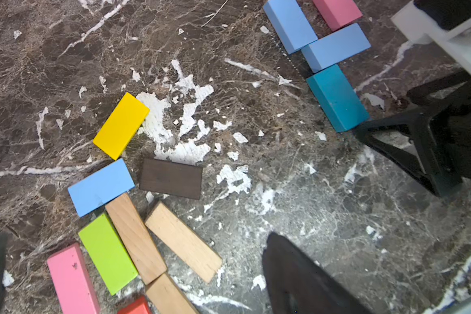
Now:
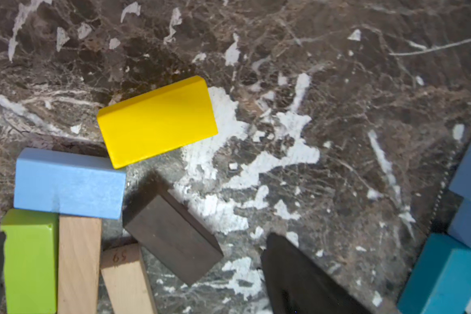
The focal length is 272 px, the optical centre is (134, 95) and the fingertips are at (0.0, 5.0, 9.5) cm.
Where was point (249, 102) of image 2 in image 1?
[159, 89]
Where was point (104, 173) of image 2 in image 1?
[111, 165]
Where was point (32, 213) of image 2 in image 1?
[89, 214]
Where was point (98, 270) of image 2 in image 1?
[143, 225]
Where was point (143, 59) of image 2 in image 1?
[99, 106]
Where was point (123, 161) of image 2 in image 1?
[117, 153]
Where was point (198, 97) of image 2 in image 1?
[131, 101]
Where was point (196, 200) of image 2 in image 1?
[172, 153]
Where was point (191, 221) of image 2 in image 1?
[175, 163]
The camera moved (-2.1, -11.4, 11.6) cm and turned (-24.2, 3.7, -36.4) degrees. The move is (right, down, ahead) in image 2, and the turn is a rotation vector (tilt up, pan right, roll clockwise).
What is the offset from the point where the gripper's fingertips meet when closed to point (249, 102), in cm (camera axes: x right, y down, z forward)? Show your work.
Same point in image 1: (159, 89)
Lens distortion: small
With the camera's turn undone = (159, 89) rotated by (24.2, -3.7, 36.4) degrees = (180, -13)
Shift in y = -13 - 102 = -115 px
Pixels from centre = -13 - 95 = -108 px
Depth = (focal length * move down - pixels from centre * move ahead) / shift = (272 * (-11.4) - (-108) * 11.6) / (-115) = (-3100.8 - (-1252.8)) / (-115) = -1848 / (-115) = 16.1 cm
Right of the camera = (x - centre x) * depth / focal length = (249 - 134) * 16.1 / 272 = 6.8 cm
Down from the camera = (y - centre y) * depth / focal length = (102 - 95) * 16.1 / 272 = 0.4 cm
From the fingertips = (right, down, depth) - fingertips = (6.8, 0.4, 16.1) - (0.0, 5.0, 9.5) = (6.8, -4.6, 6.6) cm
Would the fingertips close on that exact spot? no
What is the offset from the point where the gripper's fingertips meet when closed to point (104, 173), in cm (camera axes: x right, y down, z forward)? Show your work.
Same point in image 1: (111, 165)
Lens distortion: small
With the camera's turn undone = (111, 165) rotated by (24.2, -3.7, 36.4) degrees = (93, 23)
Shift in y = 23 - 173 = -150 px
Pixels from centre = 23 - 95 = -72 px
Depth = (focal length * move down - pixels from centre * move ahead) / shift = (272 * (-11.4) - (-72) * 11.6) / (-150) = (-3100.8 - (-835.2)) / (-150) = -2265.6 / (-150) = 15.1 cm
Right of the camera: about -1.7 cm
Down from the camera: about 4.1 cm
From the fingertips = (right, down, depth) - fingertips = (-1.7, 4.1, 15.1) - (0.0, 5.0, 9.5) = (-1.7, -0.9, 5.6) cm
Would the fingertips close on that exact spot? no
